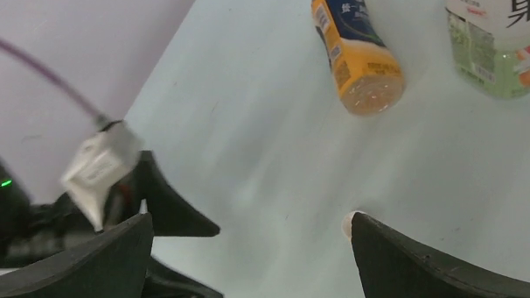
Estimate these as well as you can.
Query: Which way would you flick the orange-labelled bottle at pixel 355,44, right or left from the camera's view, to shrink its gap to the green tea bottle at pixel 491,30?
Result: right
Query: From the camera's view, does putting your hand on the left side of the orange-labelled bottle at pixel 355,44 and pushing move the orange-labelled bottle at pixel 355,44 toward the green tea bottle at pixel 491,30?
Result: yes
Query: If the two objects were actually the same size, which would look smaller in the image, the green tea bottle at pixel 491,30 or the orange-labelled bottle at pixel 355,44?
Result: the orange-labelled bottle
Query: Suppose a leash fixed at the camera lets a toy go as far as the green tea bottle at pixel 491,30 at most. Could the toy get to the orange-labelled bottle at pixel 355,44?
Result: no
